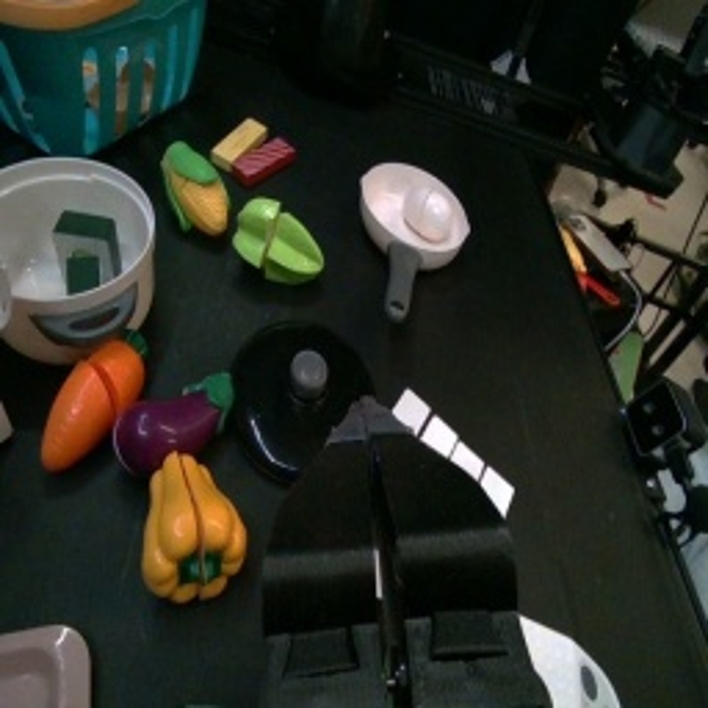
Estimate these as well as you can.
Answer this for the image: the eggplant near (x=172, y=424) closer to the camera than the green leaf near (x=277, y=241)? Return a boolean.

true

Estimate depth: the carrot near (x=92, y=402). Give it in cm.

25.1cm

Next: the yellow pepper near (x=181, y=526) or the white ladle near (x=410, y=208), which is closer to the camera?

the yellow pepper

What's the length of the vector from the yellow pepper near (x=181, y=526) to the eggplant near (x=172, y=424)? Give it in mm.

57mm

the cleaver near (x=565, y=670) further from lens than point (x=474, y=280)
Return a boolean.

false

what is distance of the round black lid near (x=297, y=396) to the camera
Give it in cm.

29.9cm

